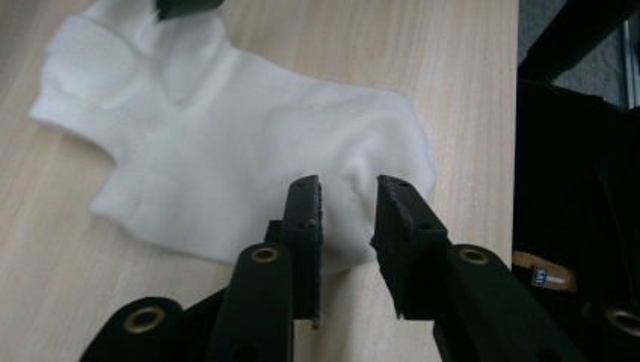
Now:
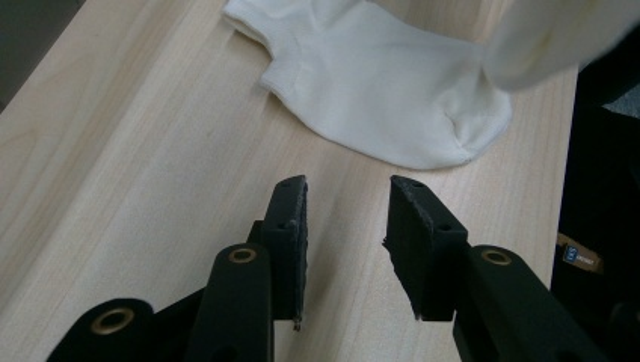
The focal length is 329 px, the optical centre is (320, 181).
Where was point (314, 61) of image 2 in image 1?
[170, 160]
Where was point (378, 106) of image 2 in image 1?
[263, 203]
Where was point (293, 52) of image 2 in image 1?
[137, 155]
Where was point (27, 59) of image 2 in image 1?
out of view
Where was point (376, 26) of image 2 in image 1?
[250, 88]
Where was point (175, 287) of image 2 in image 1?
out of view
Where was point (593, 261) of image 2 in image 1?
[565, 279]
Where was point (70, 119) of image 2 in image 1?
out of view
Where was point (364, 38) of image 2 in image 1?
[236, 110]
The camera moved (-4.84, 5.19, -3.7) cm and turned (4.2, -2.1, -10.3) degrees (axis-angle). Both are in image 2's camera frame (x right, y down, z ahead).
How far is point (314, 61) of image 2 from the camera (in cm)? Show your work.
Same point in image 1: (170, 160)
Lens distortion: small
With the camera's turn undone = (170, 160) rotated by (-4.2, 2.1, 10.3) degrees = (189, 159)
Parallax in x = 189 - 314 = -125 px
Pixels from centre = 189 - 320 = -131 px
Depth = (focal length · move right - pixels from centre · move ahead) / parallax = (329 · (-4.84) - (-131) · (-3.7)) / (-125) = (-1592.36 - 484.7) / (-125) = -2077.06 / (-125) = 16.6 cm
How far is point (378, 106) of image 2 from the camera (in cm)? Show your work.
Same point in image 1: (263, 203)
Lens distortion: small
With the camera's turn undone = (263, 203) rotated by (-4.2, 2.1, 10.3) degrees = (270, 218)
Parallax in y = 218 - 106 = 112 px
Pixels from centre = 218 - 181 = 37 px
Depth = (focal length · move down - pixels from centre · move ahead) / parallax = (329 · 5.19 - 37 · (-3.7)) / 112 = (1707.51 - (-136.9)) / 112 = 1844.41 / 112 = 16.5 cm
